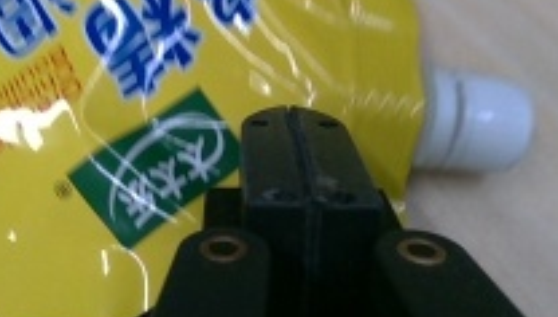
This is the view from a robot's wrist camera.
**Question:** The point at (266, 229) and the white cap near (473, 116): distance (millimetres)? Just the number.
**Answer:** 60

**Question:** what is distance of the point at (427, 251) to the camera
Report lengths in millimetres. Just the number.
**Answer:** 74

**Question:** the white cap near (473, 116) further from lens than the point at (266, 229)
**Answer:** Yes.

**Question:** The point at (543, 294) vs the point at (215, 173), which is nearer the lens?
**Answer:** point at (215, 173)

